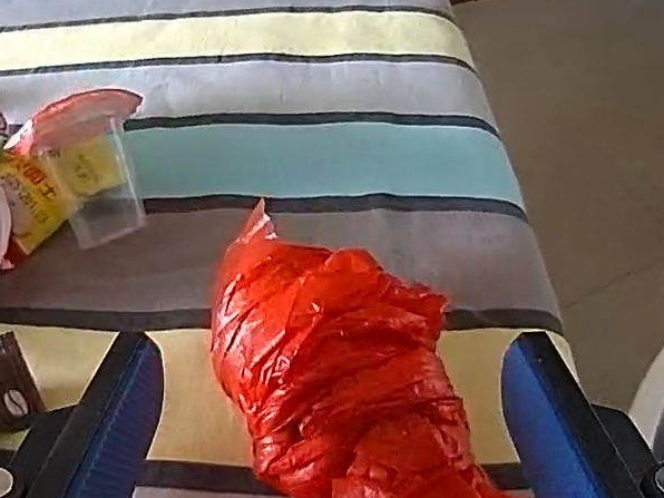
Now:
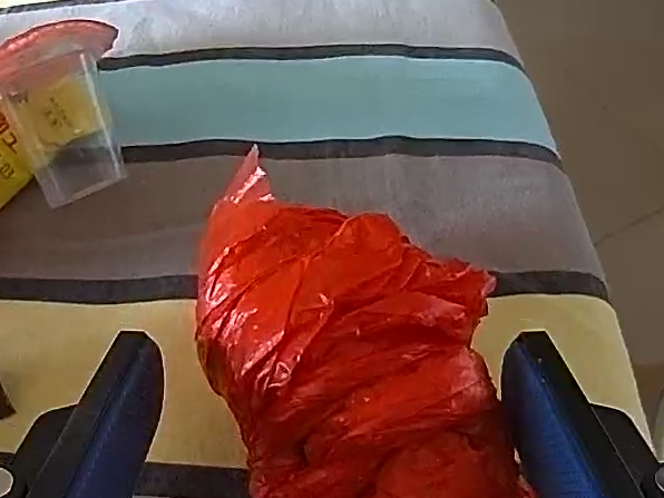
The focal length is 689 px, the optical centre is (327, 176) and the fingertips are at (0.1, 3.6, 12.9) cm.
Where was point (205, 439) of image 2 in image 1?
[214, 441]
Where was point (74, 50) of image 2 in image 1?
[104, 115]
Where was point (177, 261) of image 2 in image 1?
[193, 295]
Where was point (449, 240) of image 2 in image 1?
[424, 282]
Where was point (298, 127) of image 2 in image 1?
[297, 185]
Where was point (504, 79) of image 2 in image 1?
[479, 143]
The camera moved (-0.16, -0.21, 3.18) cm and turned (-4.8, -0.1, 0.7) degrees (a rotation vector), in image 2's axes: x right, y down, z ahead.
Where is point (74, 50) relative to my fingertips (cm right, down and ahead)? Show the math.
Same point in image 1: (104, 115)
Lens distortion: too large to triangulate
Depth by eye ≈ 17.3 cm
Right of the camera ≈ -6.8 cm
Down from the camera ≈ -3.4 cm
From the fingertips = (right, down, depth) − fingertips = (-6.8, -3.4, 17.3) − (0.1, 3.6, 12.9) = (-6.9, -7.0, 4.4) cm
Between the fingers? no
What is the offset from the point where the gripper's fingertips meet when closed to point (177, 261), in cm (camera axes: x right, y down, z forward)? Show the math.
Same point in image 1: (193, 295)
Lens distortion: too large to triangulate
Depth by eye ≈ 17.6 cm
Right of the camera = (x − centre x) × depth / focal length = (177 − 327) × 17.6 / 689 = -3.8 cm
Down from the camera = (y − centre y) × depth / focal length = (261 − 176) × 17.6 / 689 = 2.2 cm
From the fingertips = (right, down, depth) − fingertips = (-3.8, 2.2, 17.6) − (0.1, 3.6, 12.9) = (-3.9, -1.4, 4.7) cm
Between the fingers? no
